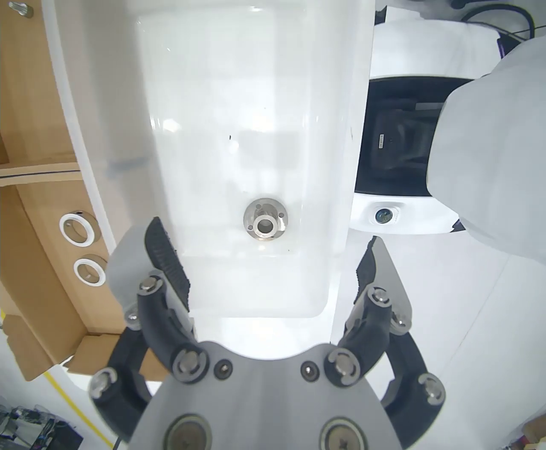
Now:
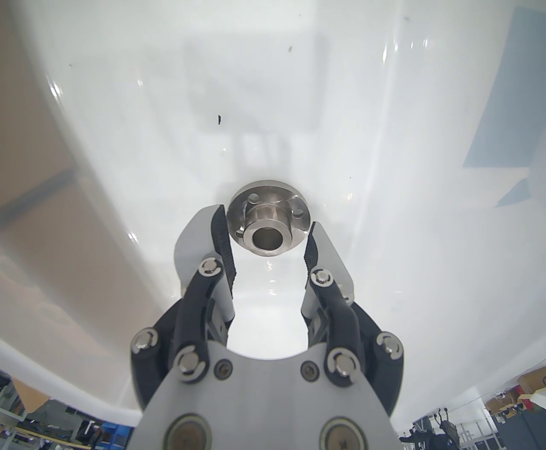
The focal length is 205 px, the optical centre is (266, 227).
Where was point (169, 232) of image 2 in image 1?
[194, 200]
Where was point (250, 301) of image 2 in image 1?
[240, 260]
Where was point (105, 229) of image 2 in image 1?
[156, 194]
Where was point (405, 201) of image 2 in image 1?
[330, 184]
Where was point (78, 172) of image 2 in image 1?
[151, 158]
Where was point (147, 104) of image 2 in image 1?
[197, 126]
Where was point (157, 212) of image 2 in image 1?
[190, 185]
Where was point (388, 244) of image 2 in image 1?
[327, 214]
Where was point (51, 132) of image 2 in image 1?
[145, 134]
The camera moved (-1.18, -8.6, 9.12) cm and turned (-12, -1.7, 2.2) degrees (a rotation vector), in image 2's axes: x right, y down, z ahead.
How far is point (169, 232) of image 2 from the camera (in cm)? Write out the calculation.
In image 1: (194, 200)
Lens distortion: small
With the camera's turn undone = (194, 200) rotated by (12, 1.7, -2.2) degrees = (196, 158)
Parallax in y = 158 − 232 = -74 px
Pixels from centre = 158 − 227 = -69 px
Depth = (focal length × move down − pixels from centre × move ahead) ÷ parallax = (205 × (-8.6) − (-69) × 9.12) ÷ (-74) = (-1763 − (-629.28)) ÷ (-74) = -1133.72 ÷ (-74) = 15.3 cm
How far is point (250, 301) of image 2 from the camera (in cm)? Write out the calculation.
In image 1: (240, 260)
Lens distortion: small
With the camera's turn undone = (240, 260) rotated by (12, 1.7, -2.2) degrees = (247, 218)
Parallax in y = 218 − 301 = -83 px
Pixels from centre = 218 − 227 = -9 px
Depth = (focal length × move down − pixels from centre × move ahead) ÷ parallax = (205 × (-8.6) − (-9) × 9.12) ÷ (-83) = (-1763 − (-82.08)) ÷ (-83) = -1680.92 ÷ (-83) = 20.3 cm
